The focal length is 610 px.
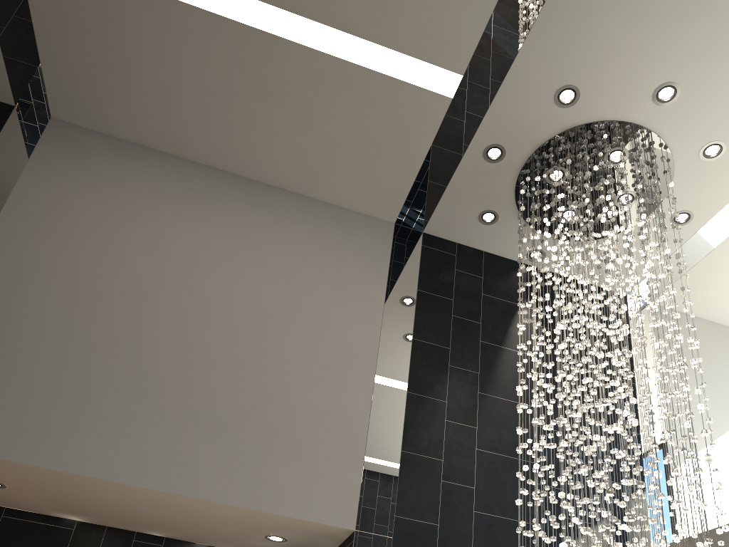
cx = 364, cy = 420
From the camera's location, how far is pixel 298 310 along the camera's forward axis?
5.30m

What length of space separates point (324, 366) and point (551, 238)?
8.73ft

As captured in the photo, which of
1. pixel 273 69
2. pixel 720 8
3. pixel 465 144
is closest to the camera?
pixel 720 8

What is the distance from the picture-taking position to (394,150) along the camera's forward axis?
17.4 ft

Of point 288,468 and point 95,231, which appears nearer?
point 288,468

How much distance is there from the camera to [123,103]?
521cm

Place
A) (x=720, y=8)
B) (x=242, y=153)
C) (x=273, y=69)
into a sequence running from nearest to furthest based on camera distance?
(x=720, y=8)
(x=273, y=69)
(x=242, y=153)

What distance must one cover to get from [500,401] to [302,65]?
3.16 m

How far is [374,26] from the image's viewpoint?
4401mm

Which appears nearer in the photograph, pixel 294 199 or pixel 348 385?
pixel 348 385

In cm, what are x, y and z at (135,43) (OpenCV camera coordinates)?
(-176, -290, 472)

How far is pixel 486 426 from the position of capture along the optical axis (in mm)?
5348

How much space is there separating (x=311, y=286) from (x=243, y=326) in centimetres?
77

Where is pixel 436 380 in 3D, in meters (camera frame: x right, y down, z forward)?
(0.63, -0.35, 5.40)

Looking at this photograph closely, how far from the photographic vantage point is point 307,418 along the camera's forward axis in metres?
4.90

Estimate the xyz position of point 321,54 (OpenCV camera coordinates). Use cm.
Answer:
(-32, -276, 463)

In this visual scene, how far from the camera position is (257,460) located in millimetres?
4632

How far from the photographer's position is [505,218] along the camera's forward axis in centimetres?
582

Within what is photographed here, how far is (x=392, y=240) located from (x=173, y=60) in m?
2.36

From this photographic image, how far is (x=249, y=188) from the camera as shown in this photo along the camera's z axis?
5714mm

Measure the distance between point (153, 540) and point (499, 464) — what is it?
310 cm

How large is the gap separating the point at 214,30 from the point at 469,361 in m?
3.30

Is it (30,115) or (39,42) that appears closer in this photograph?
(39,42)
